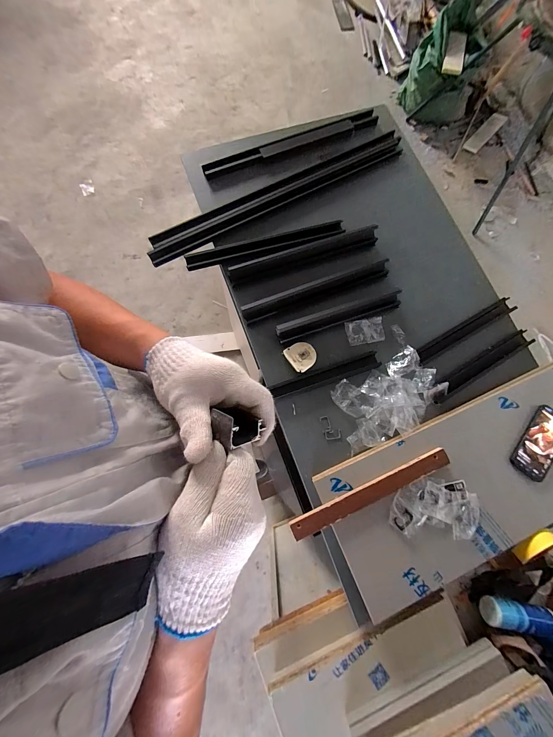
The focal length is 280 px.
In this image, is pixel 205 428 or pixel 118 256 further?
pixel 118 256

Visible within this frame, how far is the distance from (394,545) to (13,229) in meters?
0.751

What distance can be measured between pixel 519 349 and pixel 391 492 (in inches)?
19.66

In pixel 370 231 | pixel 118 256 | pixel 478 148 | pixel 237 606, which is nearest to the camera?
pixel 370 231

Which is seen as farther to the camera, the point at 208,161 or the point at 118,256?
the point at 118,256

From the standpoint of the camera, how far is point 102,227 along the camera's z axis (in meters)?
1.660

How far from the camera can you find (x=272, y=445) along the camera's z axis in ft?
4.323

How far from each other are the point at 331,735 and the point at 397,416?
1.940ft

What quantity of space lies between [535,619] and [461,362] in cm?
55.1

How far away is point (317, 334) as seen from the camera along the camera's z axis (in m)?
0.672

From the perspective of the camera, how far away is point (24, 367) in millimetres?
188

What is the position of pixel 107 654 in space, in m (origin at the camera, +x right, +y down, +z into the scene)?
(-0.095, 0.161, 0.158)

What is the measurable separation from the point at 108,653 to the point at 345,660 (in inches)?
23.96

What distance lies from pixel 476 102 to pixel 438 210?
196.4 centimetres

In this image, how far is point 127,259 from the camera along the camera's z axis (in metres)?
1.602

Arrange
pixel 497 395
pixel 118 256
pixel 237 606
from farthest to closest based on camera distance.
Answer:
pixel 118 256
pixel 237 606
pixel 497 395

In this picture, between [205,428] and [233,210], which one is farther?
[233,210]

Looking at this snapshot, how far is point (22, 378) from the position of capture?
0.184 metres

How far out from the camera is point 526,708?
1.366ft

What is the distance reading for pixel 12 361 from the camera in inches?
7.31

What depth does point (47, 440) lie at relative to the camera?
0.180 m

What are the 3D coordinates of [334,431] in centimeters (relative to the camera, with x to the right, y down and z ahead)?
(13.4, 14.3, 63.0)

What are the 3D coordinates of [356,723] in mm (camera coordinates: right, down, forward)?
(146, 643, 503)
